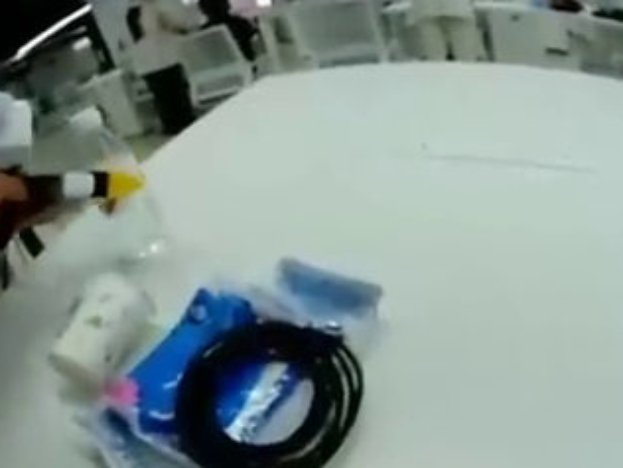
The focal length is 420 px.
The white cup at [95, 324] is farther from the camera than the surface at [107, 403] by four centimetres.
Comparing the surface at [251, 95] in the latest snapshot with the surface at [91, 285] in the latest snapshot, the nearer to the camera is the surface at [91, 285] in the latest snapshot.
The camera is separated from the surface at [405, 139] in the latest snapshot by fifty-eight centimetres.
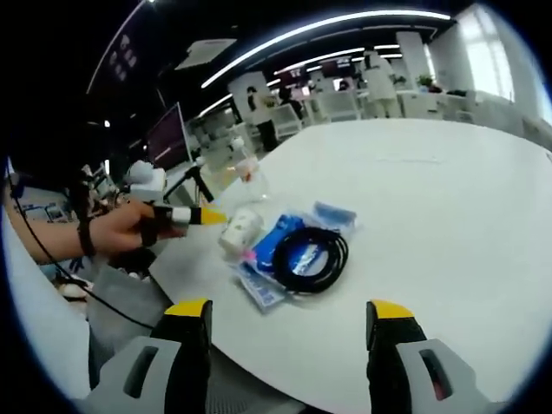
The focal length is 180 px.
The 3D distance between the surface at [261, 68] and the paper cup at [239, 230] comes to four hundred ninety-three centimetres.
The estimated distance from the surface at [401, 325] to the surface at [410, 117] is three hundred thirty-five centimetres.
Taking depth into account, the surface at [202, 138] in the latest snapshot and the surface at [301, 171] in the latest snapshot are four hundred eighty-five centimetres apart.
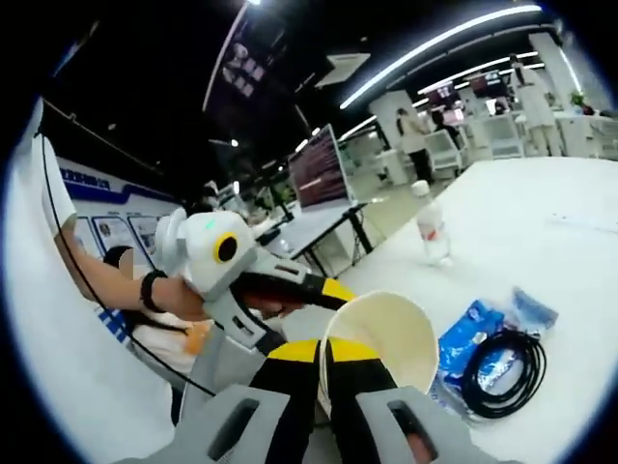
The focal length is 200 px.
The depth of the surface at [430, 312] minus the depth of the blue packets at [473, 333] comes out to ten centimetres.
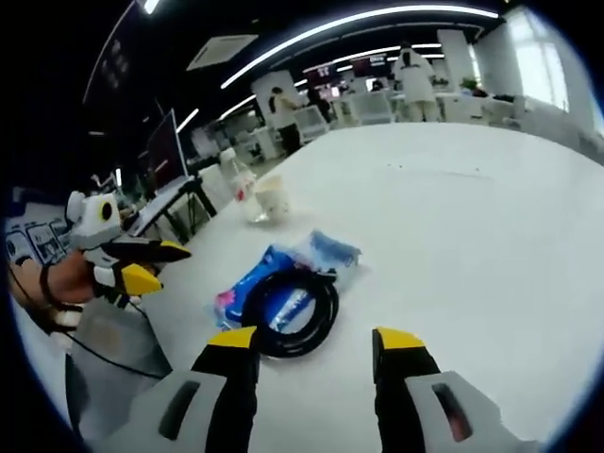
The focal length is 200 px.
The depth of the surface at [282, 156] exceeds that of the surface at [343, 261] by three hundred thirty-one centimetres.
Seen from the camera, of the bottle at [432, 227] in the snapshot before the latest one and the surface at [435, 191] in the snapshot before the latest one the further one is the surface at [435, 191] in the snapshot before the latest one.
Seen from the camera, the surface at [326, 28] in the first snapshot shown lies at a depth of two hundred forty-six centimetres.
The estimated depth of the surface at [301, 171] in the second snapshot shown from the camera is fifty-eight centimetres.
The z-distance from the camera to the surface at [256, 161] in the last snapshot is three hundred ninety-seven centimetres.
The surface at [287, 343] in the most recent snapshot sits nineteen centimetres from the camera.
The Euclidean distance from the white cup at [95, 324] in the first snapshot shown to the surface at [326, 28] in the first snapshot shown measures two hundred sixty centimetres.
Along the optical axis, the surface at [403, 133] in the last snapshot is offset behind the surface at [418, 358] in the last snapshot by fifty-nine centimetres.
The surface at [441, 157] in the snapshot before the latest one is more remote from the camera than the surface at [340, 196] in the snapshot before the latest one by one hundred fifty-six centimetres.
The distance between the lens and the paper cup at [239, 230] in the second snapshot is thirty-four centimetres.
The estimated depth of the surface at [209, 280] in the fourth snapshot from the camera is thirty-five centimetres.
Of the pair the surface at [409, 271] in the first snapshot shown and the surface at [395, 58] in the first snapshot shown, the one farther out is the surface at [395, 58] in the first snapshot shown.
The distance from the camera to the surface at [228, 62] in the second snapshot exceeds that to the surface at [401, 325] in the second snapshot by three hundred six centimetres.
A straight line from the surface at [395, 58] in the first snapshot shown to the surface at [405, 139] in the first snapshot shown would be two hundred twenty-five centimetres long.
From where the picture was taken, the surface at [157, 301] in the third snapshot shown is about twenty centimetres away.
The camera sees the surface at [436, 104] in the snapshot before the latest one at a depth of two hundred thirty-nine centimetres.
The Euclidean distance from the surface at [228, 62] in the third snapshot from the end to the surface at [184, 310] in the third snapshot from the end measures four hundred sixty-four centimetres.
